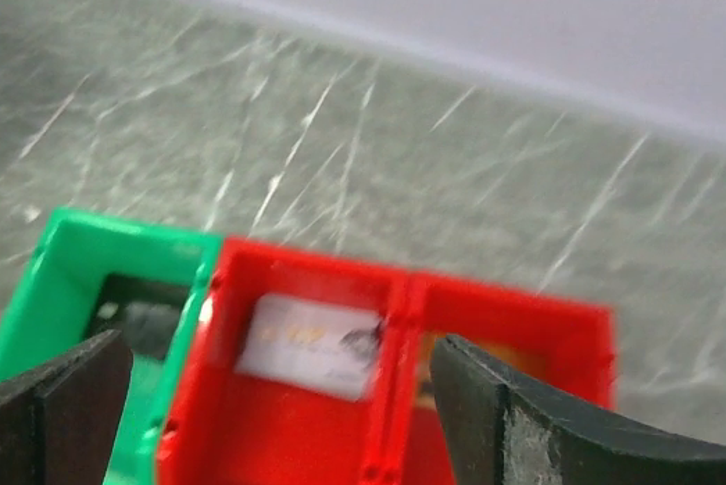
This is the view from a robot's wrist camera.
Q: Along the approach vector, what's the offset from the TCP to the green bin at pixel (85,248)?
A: 177 mm
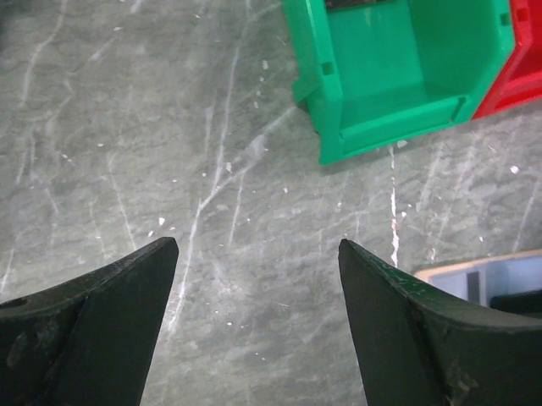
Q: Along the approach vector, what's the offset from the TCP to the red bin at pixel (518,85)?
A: 139 mm
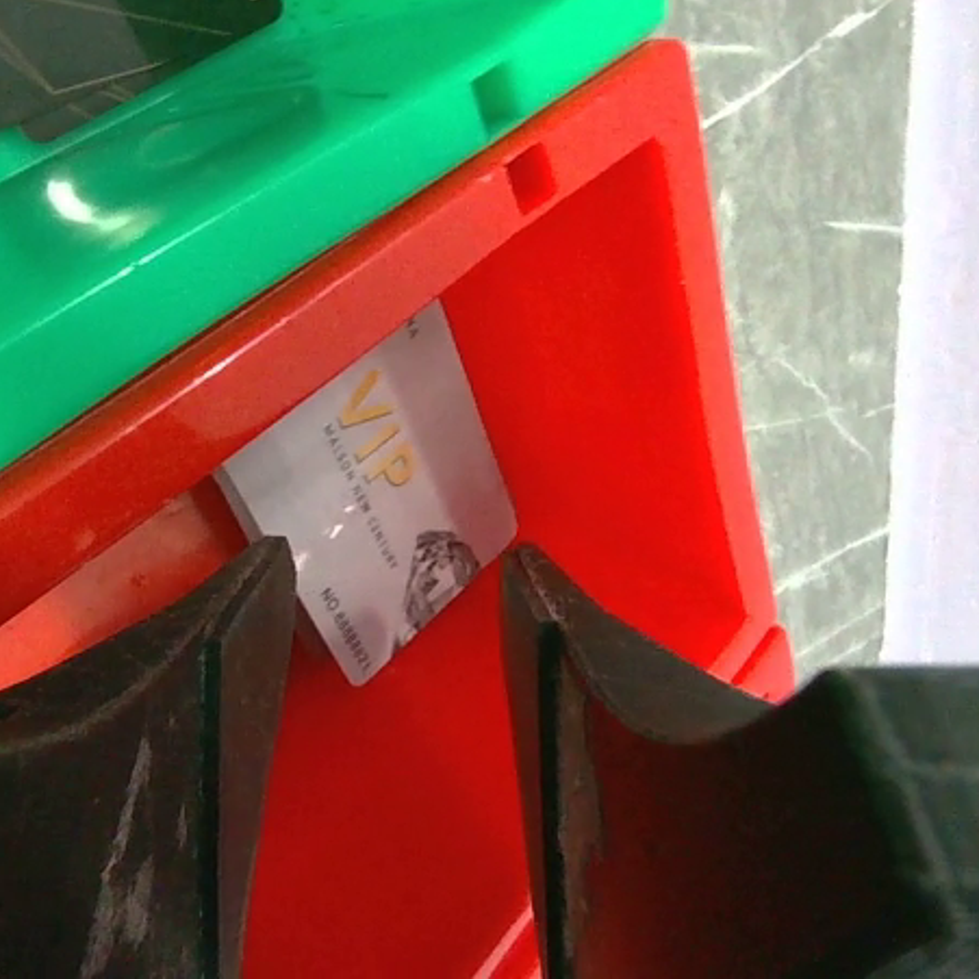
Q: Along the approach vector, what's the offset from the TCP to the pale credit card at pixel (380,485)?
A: 26 mm
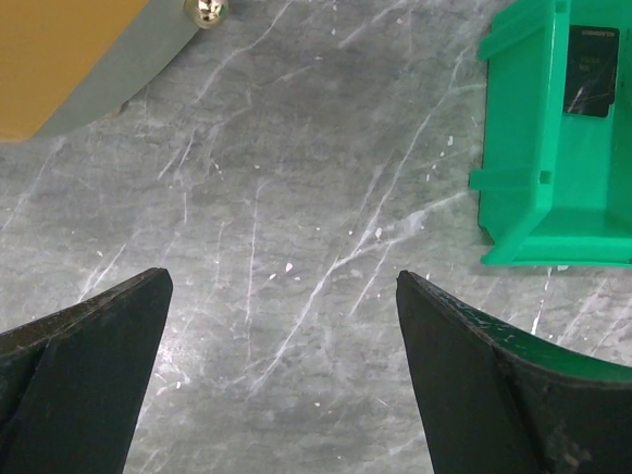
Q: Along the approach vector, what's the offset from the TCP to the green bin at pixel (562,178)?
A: 148 mm
